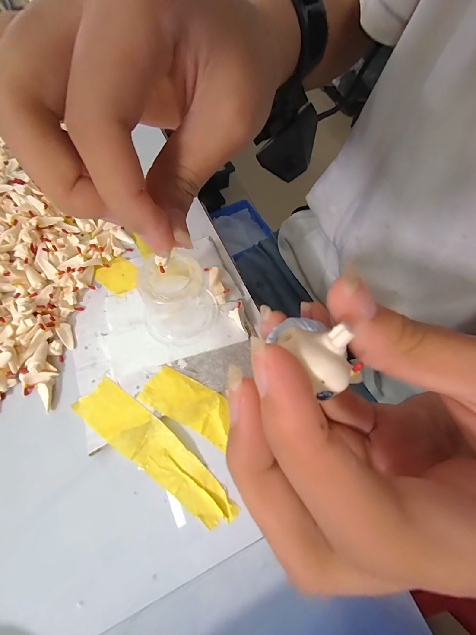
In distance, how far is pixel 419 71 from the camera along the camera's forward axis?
0.539 ft

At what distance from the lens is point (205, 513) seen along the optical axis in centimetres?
11.2

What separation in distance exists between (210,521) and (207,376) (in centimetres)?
5.9

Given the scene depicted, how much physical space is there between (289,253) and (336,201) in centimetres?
8.9

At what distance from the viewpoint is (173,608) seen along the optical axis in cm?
10.1

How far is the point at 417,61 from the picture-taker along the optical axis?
162mm

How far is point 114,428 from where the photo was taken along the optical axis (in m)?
0.12

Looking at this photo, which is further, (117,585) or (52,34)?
(117,585)

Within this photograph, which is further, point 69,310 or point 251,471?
point 69,310

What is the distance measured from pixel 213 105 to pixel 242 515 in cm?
15.8

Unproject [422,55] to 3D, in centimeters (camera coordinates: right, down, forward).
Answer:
(10.9, -15.5, 15.9)

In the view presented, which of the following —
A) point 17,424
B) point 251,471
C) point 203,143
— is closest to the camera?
point 251,471

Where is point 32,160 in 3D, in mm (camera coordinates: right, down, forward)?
(-62, -47, 81)

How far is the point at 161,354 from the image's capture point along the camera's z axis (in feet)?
0.44

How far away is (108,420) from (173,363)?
0.125ft

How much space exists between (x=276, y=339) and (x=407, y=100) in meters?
0.20

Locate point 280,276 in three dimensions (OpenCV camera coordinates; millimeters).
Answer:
(54, -51, 340)

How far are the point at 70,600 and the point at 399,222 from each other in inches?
10.63

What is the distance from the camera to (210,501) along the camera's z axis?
113 millimetres

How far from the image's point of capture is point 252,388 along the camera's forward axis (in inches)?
2.84

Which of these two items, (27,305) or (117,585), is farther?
(27,305)

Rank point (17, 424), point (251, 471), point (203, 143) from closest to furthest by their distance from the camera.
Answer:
point (251, 471)
point (203, 143)
point (17, 424)

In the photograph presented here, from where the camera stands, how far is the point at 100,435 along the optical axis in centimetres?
12.0
